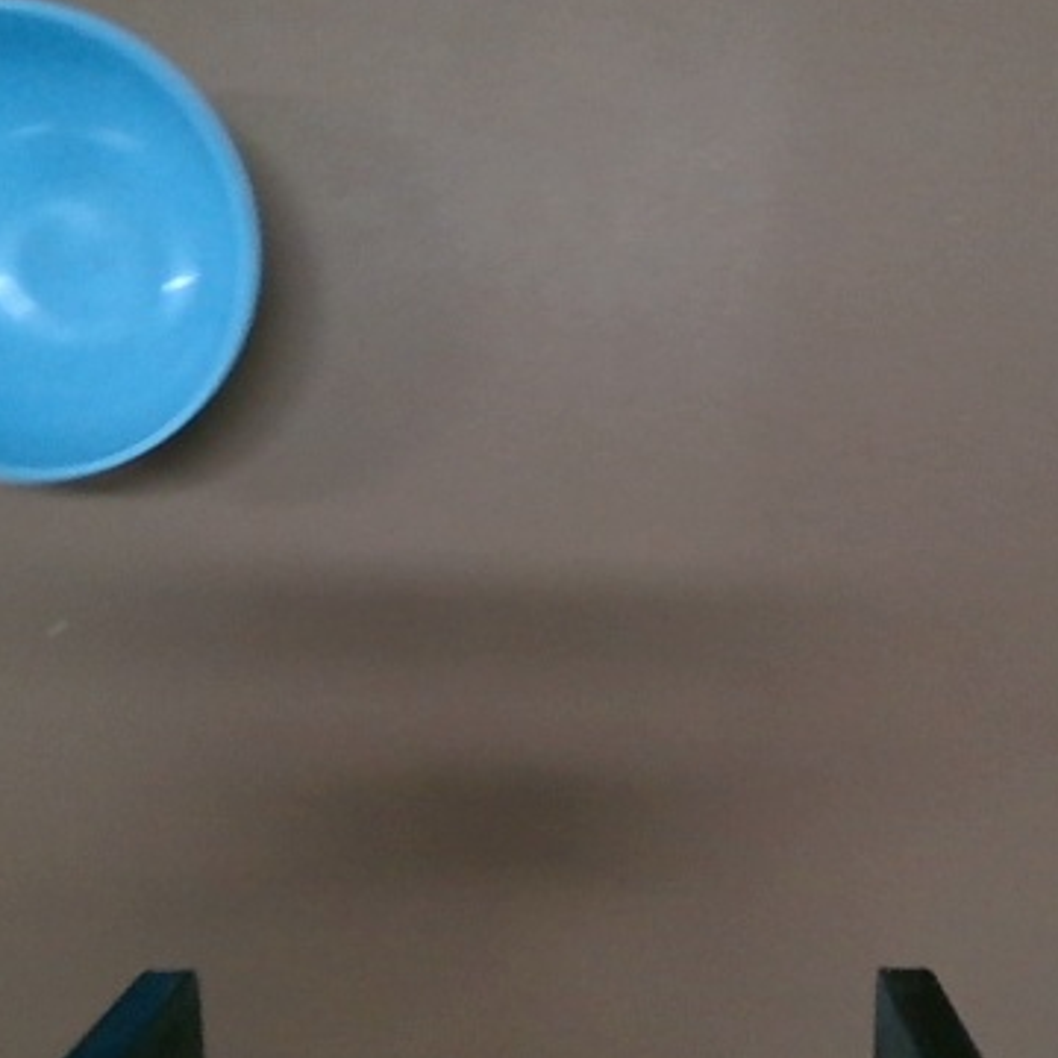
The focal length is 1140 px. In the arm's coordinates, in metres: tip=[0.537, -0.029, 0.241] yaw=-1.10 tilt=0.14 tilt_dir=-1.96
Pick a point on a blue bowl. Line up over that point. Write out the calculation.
Blue bowl: at (7, 224)
Going straight down, the gripper lands at: (523, 607)
Error right in the picture: about -0.156 m
Error up in the picture: about 0.133 m
Picture right, in the arm's axes = (cos(yaw), sin(yaw)) = (cos(-1.10), sin(-1.10)) = (0.454, -0.891)
Picture up, in the arm's axes = (-sin(yaw), cos(yaw)) = (0.891, 0.454)
Move = error right * picture right + error up * picture up = -0.156 * (0.454, -0.891) + 0.133 * (0.891, 0.454) = (0.048, 0.199) m
Target = tip + move = (0.537, -0.029) + (0.048, 0.199) = (0.585, 0.170) m
Distance to move = sqrt(0.048^2 + 0.199^2) = 0.205 m
Lined up already (within 0.02 m)? 0.205 >= 0.02, so no
